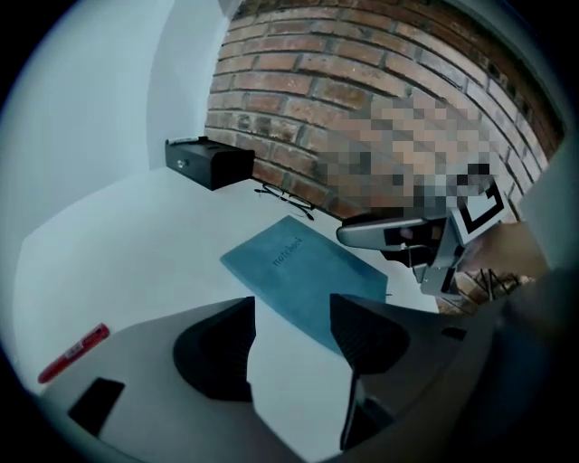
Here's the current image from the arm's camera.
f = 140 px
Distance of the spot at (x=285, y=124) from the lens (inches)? Around 10.8in.
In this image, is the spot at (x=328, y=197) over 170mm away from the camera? Yes.
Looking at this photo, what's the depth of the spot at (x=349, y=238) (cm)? Around 15.9cm.
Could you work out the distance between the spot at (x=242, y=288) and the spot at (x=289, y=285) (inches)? Around 2.2in.
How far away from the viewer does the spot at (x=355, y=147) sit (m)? Around 0.246m.
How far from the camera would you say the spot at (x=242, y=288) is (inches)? Around 5.5in.
